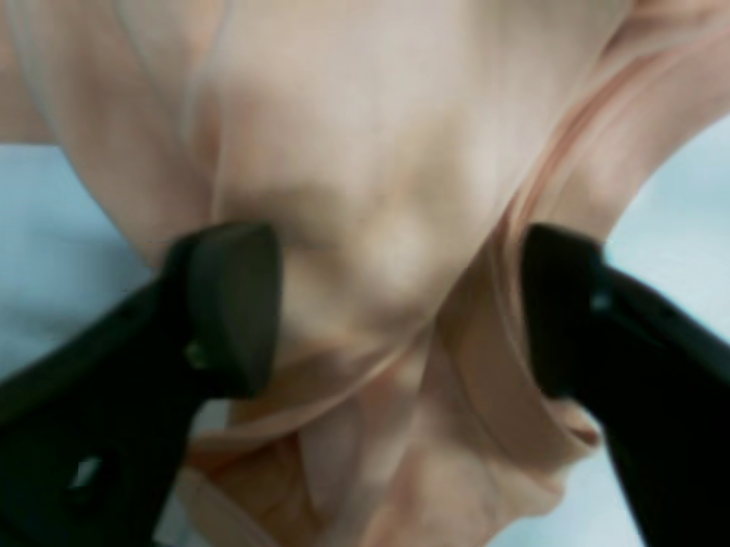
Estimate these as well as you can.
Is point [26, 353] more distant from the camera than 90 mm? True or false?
True.
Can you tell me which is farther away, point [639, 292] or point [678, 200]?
Point [678, 200].
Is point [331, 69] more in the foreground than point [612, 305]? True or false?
False.
